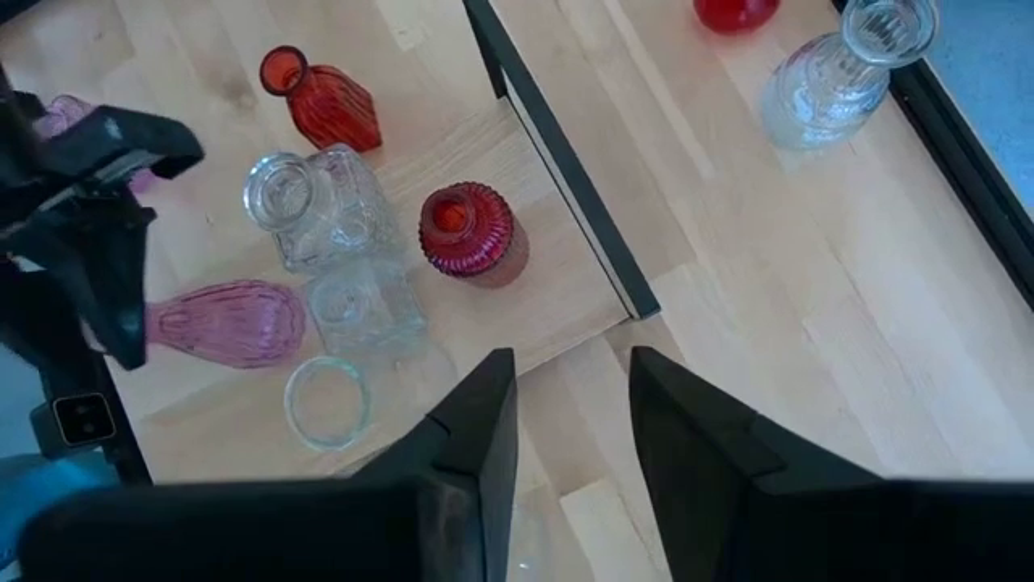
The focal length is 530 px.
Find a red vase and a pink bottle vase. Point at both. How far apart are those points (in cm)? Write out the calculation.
Red vase: at (328, 99), depth ≈ 40.1 cm
Pink bottle vase: at (231, 322), depth ≈ 35.4 cm
Offset across the image ≈ 17.5 cm
Depth offset = 40.1 - 35.4 = 4.7 cm
Distance = √(offset across the image² + depth offset²) = √(17.5² + 4.7²) = 18.1 cm
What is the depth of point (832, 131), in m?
0.365
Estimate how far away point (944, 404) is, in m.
0.390
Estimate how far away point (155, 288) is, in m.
0.493
